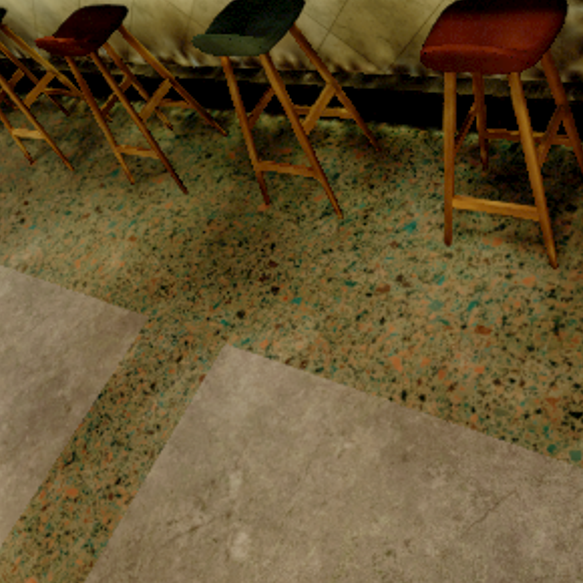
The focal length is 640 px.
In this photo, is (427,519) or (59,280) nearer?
(427,519)

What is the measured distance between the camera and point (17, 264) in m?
3.85

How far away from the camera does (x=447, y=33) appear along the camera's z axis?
6.85 ft

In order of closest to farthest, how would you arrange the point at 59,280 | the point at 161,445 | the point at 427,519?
the point at 427,519, the point at 161,445, the point at 59,280

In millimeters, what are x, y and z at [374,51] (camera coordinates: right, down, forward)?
(398, -1137, 3085)

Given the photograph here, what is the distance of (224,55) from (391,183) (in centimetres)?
99

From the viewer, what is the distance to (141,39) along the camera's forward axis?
392 centimetres

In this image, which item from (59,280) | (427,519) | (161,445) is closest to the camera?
(427,519)

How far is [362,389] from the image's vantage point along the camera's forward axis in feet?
8.29

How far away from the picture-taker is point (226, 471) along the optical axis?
8.38ft

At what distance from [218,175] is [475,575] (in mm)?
2419

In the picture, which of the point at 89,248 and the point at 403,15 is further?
the point at 89,248

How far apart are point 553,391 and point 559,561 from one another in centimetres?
57

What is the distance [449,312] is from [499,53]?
106 centimetres

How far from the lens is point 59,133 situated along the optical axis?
4.49 m

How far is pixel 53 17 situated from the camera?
4178 millimetres

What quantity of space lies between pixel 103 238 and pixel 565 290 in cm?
246

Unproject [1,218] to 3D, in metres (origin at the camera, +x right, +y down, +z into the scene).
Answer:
(-1.87, -0.47, 4.19)

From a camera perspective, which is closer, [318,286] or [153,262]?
[318,286]

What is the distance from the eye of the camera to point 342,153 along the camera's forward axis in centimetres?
331

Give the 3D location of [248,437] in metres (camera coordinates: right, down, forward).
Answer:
(-0.17, 0.60, 2.60)

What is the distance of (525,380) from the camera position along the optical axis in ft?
7.54

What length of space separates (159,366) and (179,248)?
70 cm
